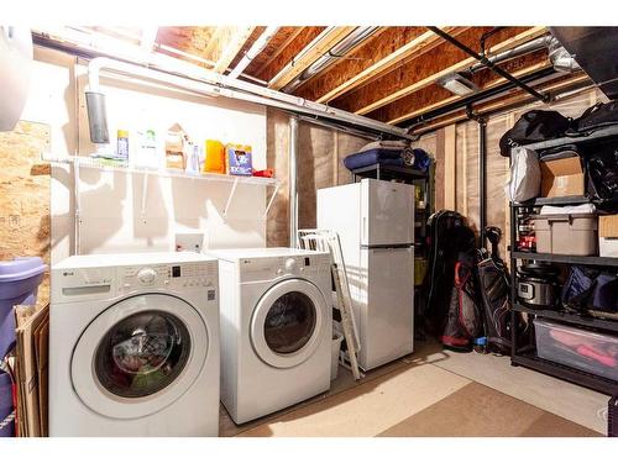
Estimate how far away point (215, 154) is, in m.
2.35
